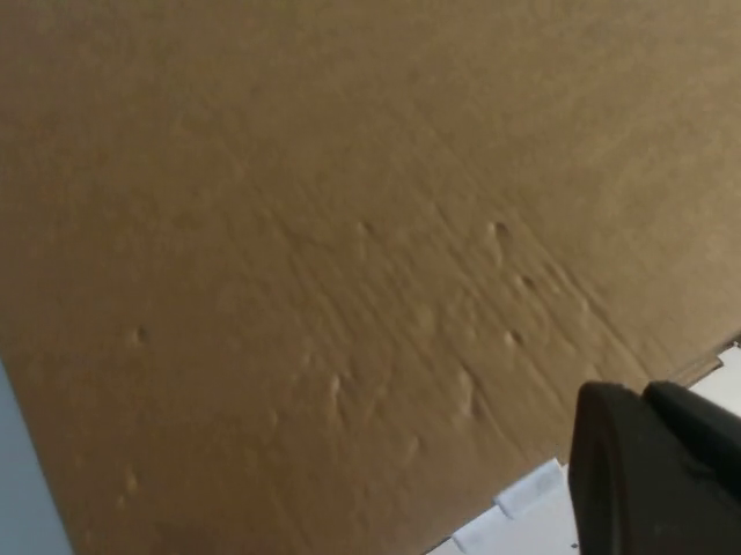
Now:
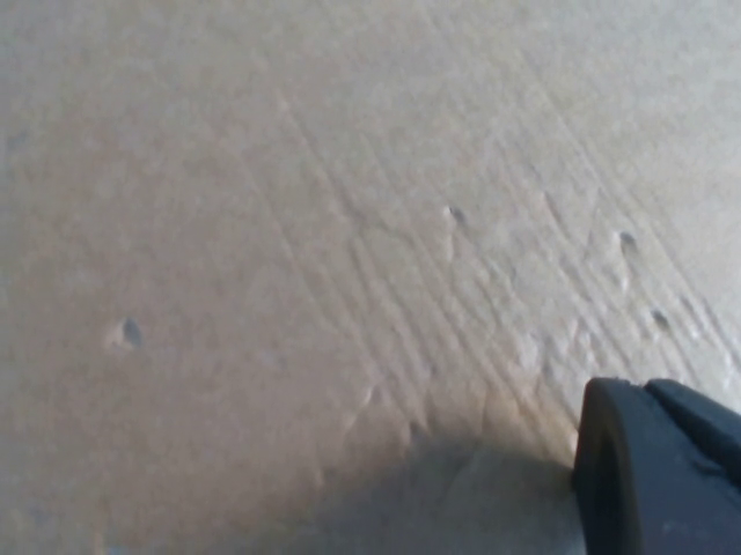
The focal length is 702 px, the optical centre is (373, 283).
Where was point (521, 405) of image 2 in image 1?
[420, 354]
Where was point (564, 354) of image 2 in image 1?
[452, 315]
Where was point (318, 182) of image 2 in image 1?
[263, 219]
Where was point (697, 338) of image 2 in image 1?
[558, 291]
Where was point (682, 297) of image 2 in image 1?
[546, 264]
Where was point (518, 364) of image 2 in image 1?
[417, 326]
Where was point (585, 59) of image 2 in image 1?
[464, 99]
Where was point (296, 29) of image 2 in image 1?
[241, 115]
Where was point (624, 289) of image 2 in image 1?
[499, 263]
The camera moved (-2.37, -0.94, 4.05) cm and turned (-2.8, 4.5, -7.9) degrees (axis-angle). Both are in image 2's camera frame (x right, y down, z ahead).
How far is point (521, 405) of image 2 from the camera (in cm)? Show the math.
Same point in image 1: (420, 354)
Lens distortion: small
Without the rotation = (420, 354) rotated by (2.8, -4.5, 7.9) degrees = (357, 321)
Disparity in x = 357 - 521 = -164 px
Pixels from centre = 357 - 373 = -16 px
Depth = (focal length × move right - pixels from centre × move ahead) / disparity = (702 × (-2.37) - (-16) × 4.05) / (-164) = (-1663.74 - (-64.8)) / (-164) = -1598.94 / (-164) = 9.7 cm
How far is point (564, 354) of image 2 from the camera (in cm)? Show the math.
Same point in image 1: (452, 315)
Lens distortion: small
Without the rotation = (452, 315) rotated by (2.8, -4.5, 7.9) degrees = (394, 287)
Disparity in x = 394 - 564 = -170 px
Pixels from centre = 394 - 373 = 21 px
Depth = (focal length × move right - pixels from centre × move ahead) / disparity = (702 × (-2.37) - 21 × 4.05) / (-170) = (-1663.74 - 85.05) / (-170) = -1748.79 / (-170) = 10.3 cm
